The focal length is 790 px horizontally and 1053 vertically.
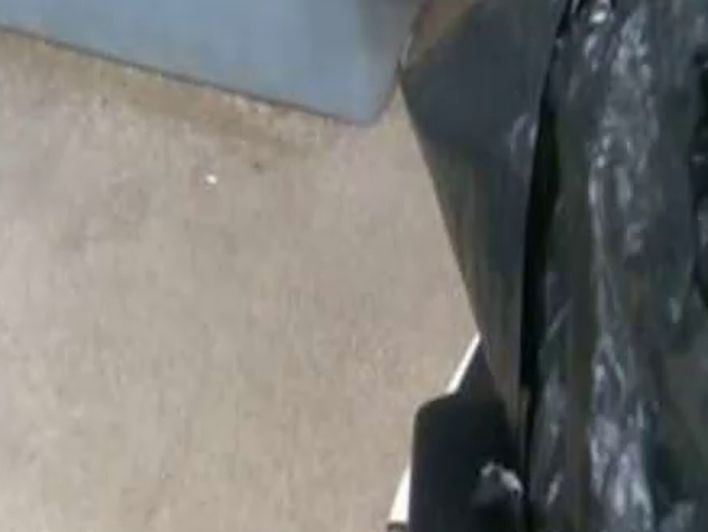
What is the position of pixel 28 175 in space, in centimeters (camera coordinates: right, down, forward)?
(-21.4, -4.3, 55.9)

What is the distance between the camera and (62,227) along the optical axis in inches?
21.10

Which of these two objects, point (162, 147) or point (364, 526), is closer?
point (364, 526)

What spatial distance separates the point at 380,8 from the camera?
47.7 centimetres

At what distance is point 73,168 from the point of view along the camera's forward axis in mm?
558

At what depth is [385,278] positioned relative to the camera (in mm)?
490

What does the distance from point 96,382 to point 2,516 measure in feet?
0.244

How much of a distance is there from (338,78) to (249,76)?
0.220 ft

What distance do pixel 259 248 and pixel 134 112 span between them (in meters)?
0.131

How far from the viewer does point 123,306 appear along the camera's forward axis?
1.647 feet

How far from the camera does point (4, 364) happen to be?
49.3cm

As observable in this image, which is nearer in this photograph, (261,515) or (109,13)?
(261,515)

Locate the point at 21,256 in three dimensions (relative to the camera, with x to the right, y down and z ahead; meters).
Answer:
(-0.208, -0.003, 0.530)

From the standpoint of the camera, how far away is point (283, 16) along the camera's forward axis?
1.646ft

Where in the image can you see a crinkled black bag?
(626,338)

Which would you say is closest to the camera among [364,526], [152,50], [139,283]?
[364,526]

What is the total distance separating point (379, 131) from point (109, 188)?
0.588 ft

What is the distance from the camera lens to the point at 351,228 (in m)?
0.511
